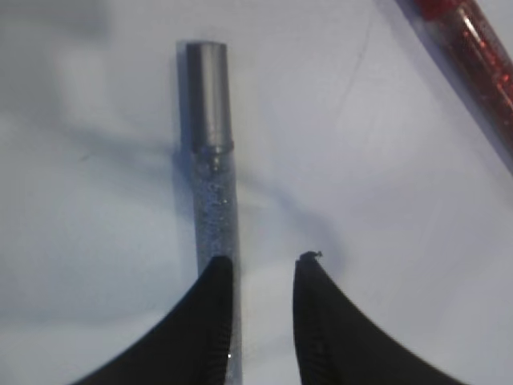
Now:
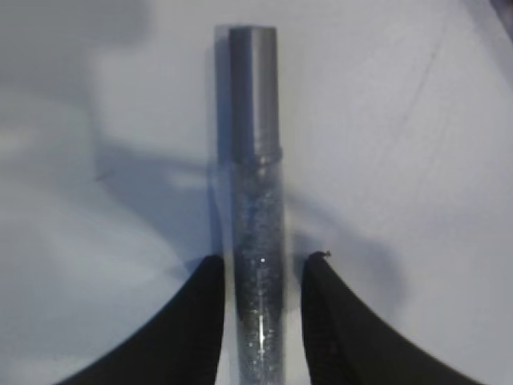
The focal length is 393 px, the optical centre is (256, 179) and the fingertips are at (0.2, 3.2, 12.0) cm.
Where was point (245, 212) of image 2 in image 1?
[202, 192]
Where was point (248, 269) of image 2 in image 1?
[205, 243]
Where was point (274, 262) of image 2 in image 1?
[226, 237]
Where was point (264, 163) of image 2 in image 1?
[217, 152]
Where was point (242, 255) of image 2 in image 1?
[199, 229]
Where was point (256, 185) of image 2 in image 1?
[210, 171]
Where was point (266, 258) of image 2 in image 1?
[219, 233]
